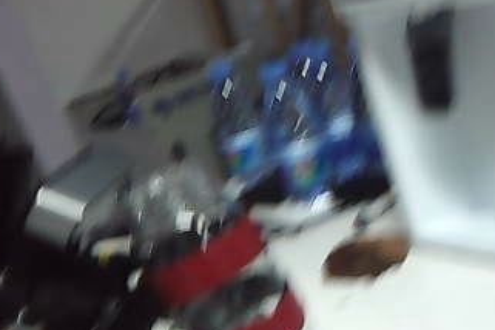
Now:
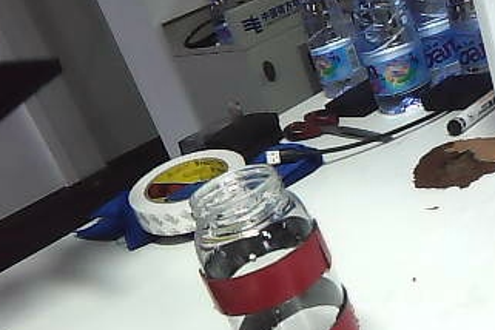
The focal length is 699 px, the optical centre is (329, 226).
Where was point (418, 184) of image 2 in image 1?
[330, 274]
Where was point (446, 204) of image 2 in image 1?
[358, 296]
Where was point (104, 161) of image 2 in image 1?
hidden
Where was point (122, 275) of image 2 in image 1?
out of view
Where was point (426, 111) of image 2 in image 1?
[332, 207]
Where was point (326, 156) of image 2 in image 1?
hidden
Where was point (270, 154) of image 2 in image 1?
hidden
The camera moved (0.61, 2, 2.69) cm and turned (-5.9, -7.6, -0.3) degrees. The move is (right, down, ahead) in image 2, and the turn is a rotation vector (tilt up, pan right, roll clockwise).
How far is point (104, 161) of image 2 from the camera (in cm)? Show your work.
In image 1: hidden, so can't triangulate
Estimated depth ≈ 430.8 cm
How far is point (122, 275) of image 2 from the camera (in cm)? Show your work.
In image 1: out of view, so can't triangulate
Estimated depth ≈ 61.9 cm
